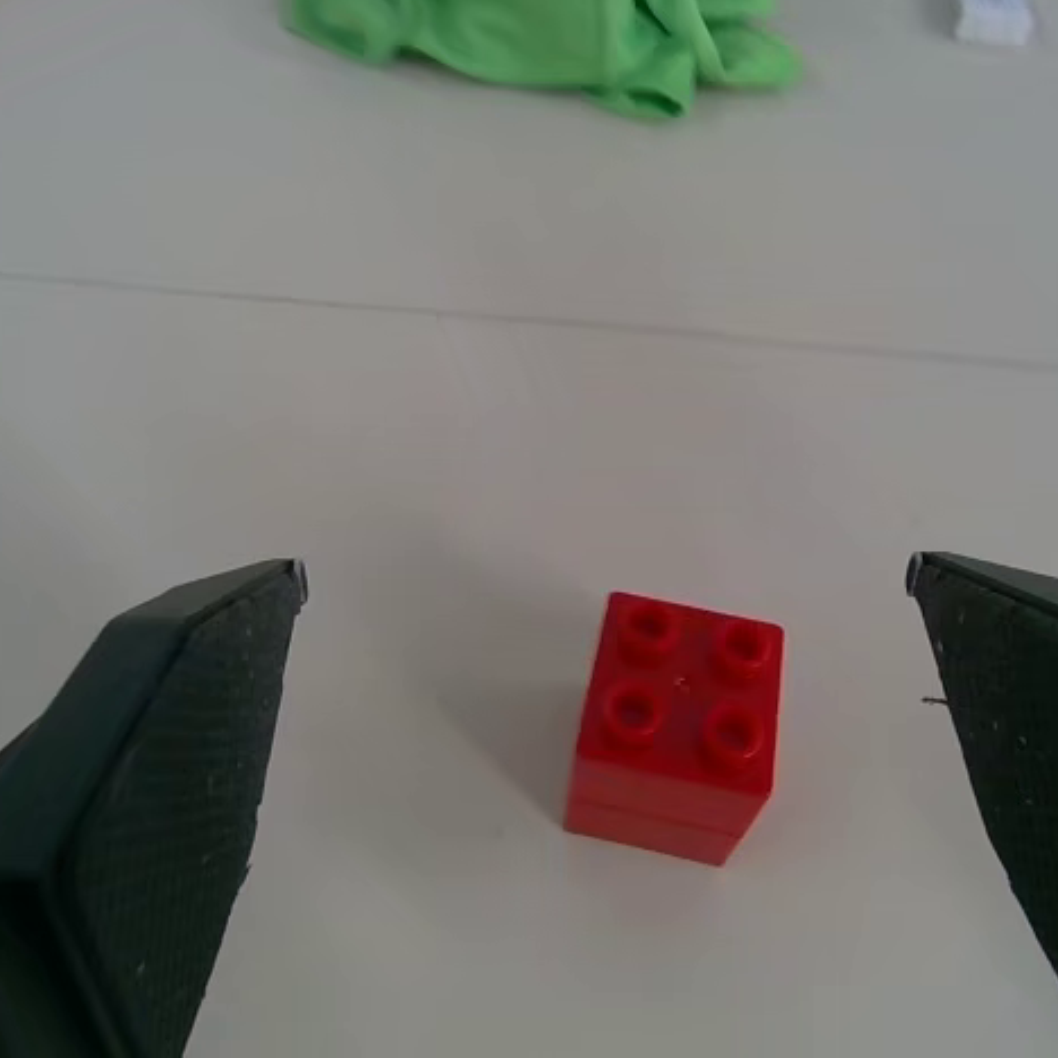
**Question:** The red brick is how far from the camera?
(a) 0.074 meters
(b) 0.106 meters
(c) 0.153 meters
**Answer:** c

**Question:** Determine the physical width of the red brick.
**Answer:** 0.034 meters

